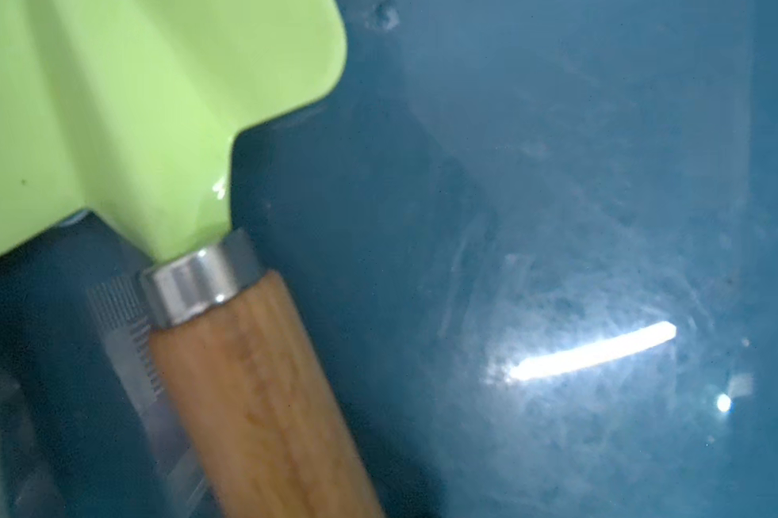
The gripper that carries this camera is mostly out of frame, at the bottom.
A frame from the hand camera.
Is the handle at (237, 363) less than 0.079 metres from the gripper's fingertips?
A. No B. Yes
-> B.
